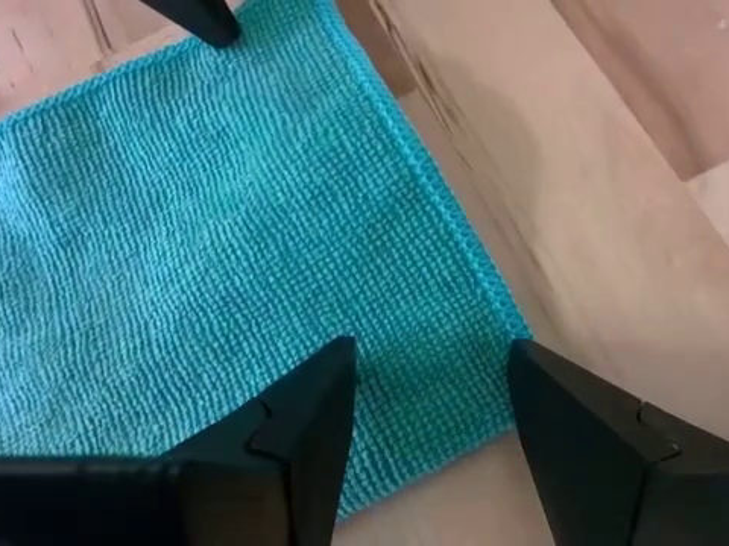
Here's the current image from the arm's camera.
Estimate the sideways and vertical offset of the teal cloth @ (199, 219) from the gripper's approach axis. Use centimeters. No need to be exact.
left 6 centimeters and up 3 centimeters
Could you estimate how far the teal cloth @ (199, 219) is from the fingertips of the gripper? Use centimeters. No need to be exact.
7 centimeters
